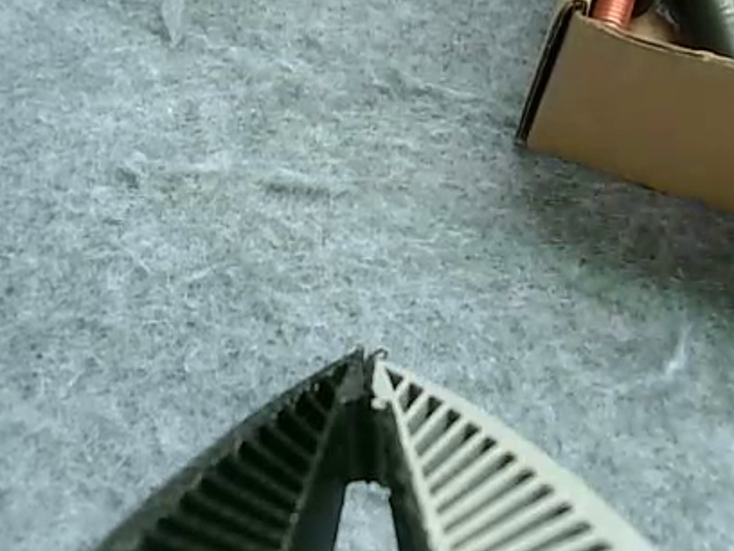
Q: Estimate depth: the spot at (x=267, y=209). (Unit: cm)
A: 19.1
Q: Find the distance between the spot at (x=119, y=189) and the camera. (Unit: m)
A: 0.192
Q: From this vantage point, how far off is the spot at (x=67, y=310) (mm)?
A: 181
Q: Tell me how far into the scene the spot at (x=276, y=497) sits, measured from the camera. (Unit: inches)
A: 3.9
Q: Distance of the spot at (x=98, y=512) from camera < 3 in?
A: No
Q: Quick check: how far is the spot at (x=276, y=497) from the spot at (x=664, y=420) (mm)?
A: 106
